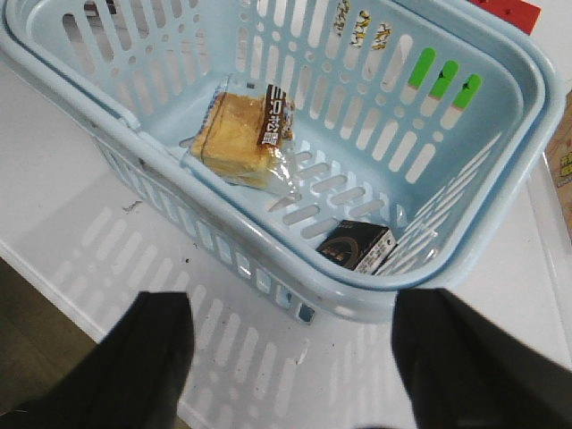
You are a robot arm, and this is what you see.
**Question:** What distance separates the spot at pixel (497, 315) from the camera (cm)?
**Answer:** approximately 39.1 centimetres

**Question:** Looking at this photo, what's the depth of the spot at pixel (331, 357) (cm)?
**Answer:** approximately 35.9 centimetres

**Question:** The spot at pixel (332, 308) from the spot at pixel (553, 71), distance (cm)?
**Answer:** approximately 21.1 centimetres

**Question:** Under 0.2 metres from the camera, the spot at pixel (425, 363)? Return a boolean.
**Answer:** true

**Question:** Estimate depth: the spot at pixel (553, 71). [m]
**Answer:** approximately 0.276 metres

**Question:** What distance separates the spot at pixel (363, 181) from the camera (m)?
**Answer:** approximately 0.438 metres

